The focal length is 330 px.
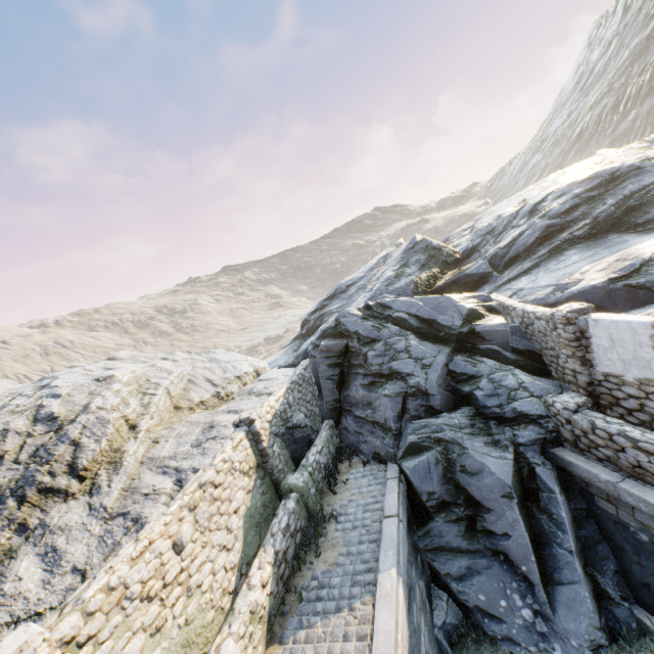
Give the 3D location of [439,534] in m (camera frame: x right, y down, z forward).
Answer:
(2.85, 5.24, 8.24)

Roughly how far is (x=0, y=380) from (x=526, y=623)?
82.0m

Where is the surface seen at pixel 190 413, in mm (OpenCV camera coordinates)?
(-5922, 3748, 14195)

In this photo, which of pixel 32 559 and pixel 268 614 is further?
pixel 32 559

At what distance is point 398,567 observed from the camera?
21.8 ft

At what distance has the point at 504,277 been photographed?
50.8ft

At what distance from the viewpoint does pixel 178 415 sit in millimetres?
13992

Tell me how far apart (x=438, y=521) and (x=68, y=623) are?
24.6 feet

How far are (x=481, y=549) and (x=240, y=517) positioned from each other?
590 centimetres

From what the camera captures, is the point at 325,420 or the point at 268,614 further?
the point at 325,420

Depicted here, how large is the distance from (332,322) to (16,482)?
11.2 m

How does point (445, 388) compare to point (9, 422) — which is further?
point (9, 422)

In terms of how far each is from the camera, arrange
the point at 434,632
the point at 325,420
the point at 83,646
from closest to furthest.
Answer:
the point at 83,646 < the point at 434,632 < the point at 325,420

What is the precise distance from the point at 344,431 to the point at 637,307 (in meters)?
10.4

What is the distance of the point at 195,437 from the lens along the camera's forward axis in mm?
11469

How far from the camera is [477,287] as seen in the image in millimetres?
16234

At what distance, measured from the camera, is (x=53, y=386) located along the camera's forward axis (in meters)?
14.6

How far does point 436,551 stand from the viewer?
26.9ft

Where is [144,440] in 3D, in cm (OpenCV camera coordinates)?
(-643, 402, 1153)

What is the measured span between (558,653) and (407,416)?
5724 millimetres

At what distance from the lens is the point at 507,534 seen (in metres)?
7.73

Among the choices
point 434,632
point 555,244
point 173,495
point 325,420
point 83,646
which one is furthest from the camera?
point 555,244

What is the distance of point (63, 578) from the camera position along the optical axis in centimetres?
707
